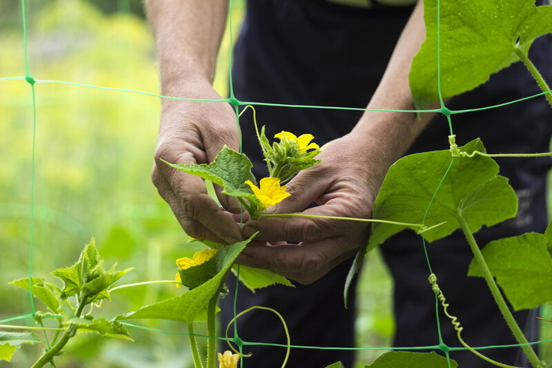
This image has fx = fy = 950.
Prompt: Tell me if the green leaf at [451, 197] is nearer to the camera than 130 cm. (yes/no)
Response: yes

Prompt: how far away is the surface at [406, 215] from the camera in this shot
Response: 104.2 cm

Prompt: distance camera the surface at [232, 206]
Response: 101.1 cm

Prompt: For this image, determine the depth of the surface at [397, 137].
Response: 110.3 cm

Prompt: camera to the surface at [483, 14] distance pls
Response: 99.7 cm

